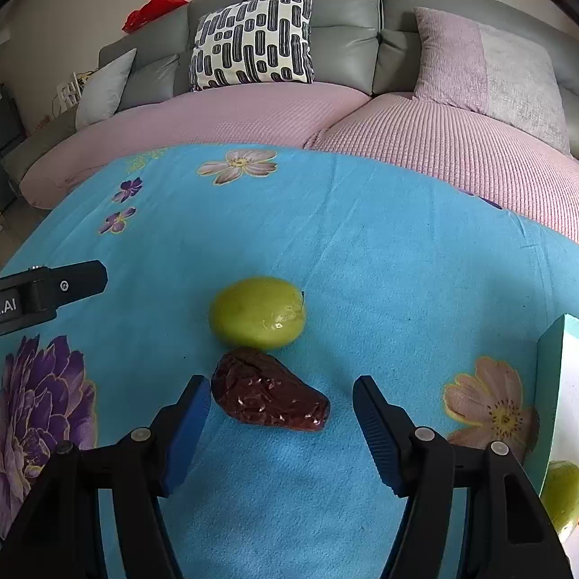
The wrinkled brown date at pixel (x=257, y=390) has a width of 2.7 centimeters.
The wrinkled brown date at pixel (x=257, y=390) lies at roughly 10.7 centimeters from the camera.
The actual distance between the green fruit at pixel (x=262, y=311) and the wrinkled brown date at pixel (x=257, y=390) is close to 3.7 centimeters.
